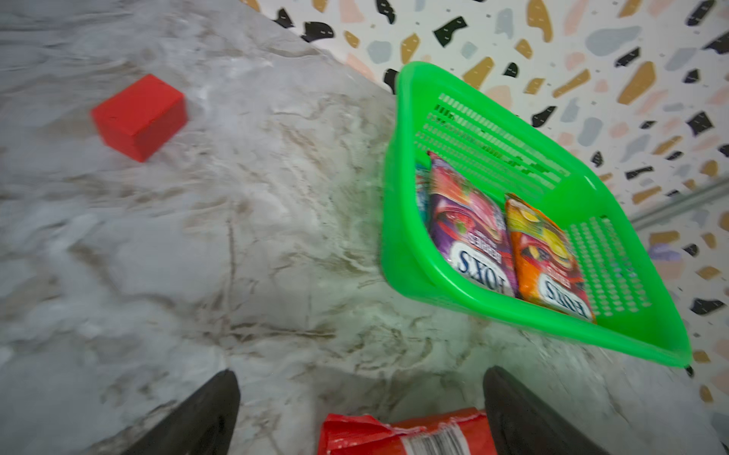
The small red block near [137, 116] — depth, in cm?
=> 18.1 centimeters from the camera.
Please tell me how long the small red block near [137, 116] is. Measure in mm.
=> 62 millimeters.
